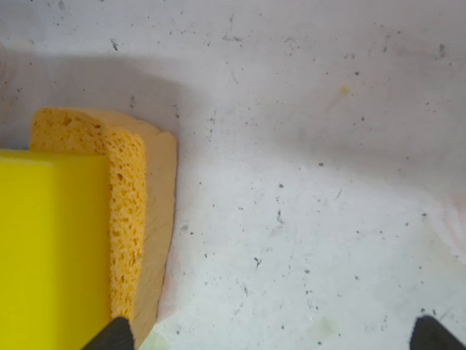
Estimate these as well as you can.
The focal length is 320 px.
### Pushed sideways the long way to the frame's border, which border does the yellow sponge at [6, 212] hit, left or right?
Right

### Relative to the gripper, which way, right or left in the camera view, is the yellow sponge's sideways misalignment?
Left

